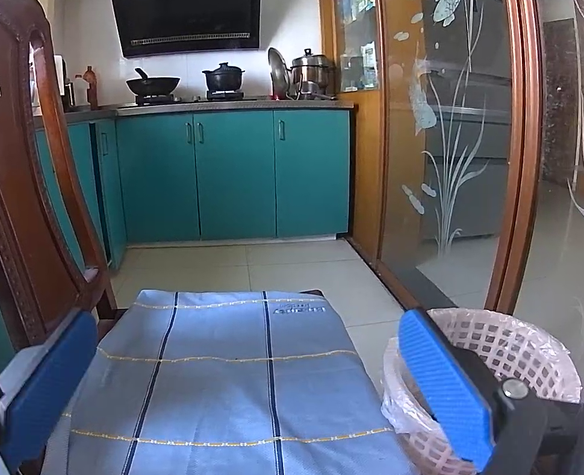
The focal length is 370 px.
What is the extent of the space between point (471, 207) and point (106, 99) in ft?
7.364

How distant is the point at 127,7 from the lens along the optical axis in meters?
1.746

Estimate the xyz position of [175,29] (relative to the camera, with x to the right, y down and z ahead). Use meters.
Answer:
(-0.708, -1.304, 1.973)

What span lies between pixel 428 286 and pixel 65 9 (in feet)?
9.052

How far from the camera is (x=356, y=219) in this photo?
212.4 cm

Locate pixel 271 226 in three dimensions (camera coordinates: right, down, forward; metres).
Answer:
(-0.115, -0.063, 2.102)

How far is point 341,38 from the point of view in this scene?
2.138 meters

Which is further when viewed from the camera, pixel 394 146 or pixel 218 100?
pixel 218 100

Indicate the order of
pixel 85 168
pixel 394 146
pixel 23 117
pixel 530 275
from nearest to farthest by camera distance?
pixel 23 117 → pixel 530 275 → pixel 85 168 → pixel 394 146

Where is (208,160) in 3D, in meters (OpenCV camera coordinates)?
(-0.442, -0.412, 1.906)

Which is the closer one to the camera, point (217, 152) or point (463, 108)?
point (463, 108)

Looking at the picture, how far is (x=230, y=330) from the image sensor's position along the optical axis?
0.594 m

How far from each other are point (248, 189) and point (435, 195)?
3.539 feet

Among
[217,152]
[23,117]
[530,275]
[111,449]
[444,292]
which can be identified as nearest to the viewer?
[111,449]

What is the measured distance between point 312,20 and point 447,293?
79.06 inches

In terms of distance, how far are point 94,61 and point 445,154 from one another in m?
2.231

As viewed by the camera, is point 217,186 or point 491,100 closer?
point 491,100

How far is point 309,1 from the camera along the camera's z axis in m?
2.185

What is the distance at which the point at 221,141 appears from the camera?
1.885m

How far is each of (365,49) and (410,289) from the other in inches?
49.15

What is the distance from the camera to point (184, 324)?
60.8 centimetres

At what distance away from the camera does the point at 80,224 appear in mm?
552

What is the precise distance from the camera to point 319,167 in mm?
2032
